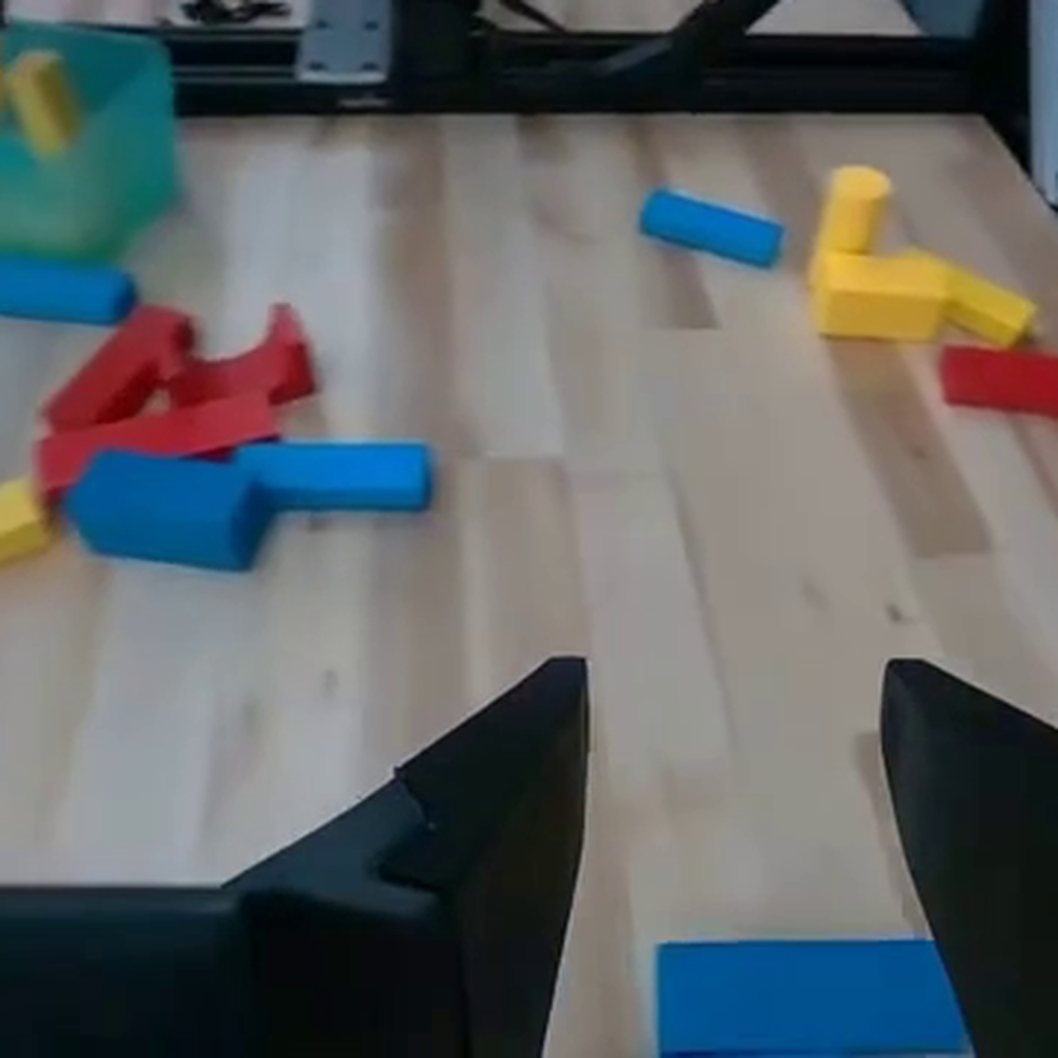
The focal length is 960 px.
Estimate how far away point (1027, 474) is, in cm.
43.2
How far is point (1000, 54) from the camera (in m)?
0.61
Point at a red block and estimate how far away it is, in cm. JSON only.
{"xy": [1038, 383], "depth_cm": 45.4}
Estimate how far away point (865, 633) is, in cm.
37.1
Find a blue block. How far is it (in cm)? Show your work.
Pixel: (686, 221)
Edge pixels: (646, 209), (781, 249)
Apparent span = sqrt((781 - 646)^2 + (249 - 209)^2) = 141 px
Physical span ≈ 7.6 cm
Depth = focal length * physical span / apparent span = 960 * 7.6 / 141 = 51.7 cm
